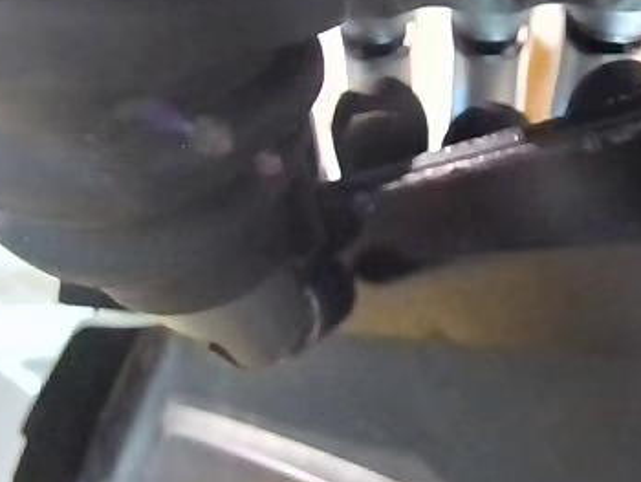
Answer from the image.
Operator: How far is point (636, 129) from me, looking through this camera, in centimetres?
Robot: 6.3 cm
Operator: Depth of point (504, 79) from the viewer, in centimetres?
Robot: 12.5 cm
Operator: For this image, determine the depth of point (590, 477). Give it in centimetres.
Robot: 9.1 cm
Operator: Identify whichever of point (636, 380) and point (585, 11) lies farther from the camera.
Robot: Point (585, 11)
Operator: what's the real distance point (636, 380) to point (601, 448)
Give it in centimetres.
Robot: 1.7 cm
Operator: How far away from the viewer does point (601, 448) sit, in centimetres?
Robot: 8.6 cm
